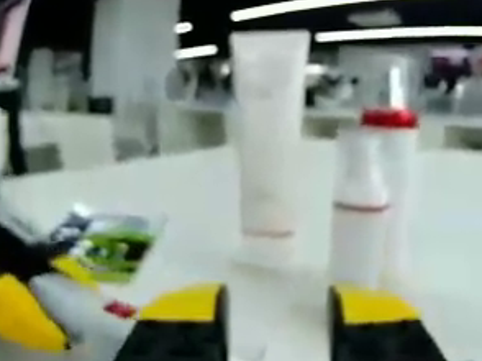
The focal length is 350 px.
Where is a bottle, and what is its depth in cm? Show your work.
Position in the image: (361, 192)
Opposite edges: (333, 206), (388, 211)
Size in pixels = √((388 − 333)² + (211 − 206)²) = 55 px
True size ≈ 2.9 cm
Distance = focal length × true size / size in pixels = 350 × 2.9 / 55 = 18.5 cm
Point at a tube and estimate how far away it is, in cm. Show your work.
Position in the image: (271, 61)
Opposite edges: (236, 149), (299, 149)
Size in pixels = 299 − 236 = 63 px
True size ≈ 4.8 cm
Distance = focal length × true size / size in pixels = 350 × 4.8 / 63 = 26.7 cm
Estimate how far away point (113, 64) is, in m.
4.061
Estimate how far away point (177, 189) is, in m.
0.517
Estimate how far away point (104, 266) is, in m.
0.256
